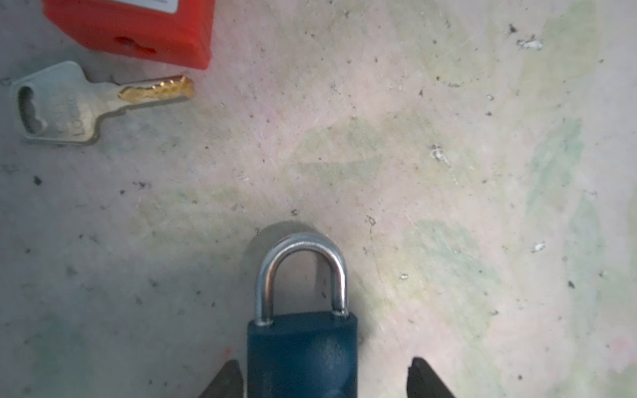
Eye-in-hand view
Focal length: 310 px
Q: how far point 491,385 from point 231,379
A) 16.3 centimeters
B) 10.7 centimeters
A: B
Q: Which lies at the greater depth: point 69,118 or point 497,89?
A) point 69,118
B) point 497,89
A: B
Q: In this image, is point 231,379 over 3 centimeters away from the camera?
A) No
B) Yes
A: B
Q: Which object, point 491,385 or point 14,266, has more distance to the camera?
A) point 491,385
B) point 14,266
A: A
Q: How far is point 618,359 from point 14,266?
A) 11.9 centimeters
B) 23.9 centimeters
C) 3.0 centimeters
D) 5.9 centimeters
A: B
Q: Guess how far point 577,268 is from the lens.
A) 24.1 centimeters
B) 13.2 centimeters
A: B
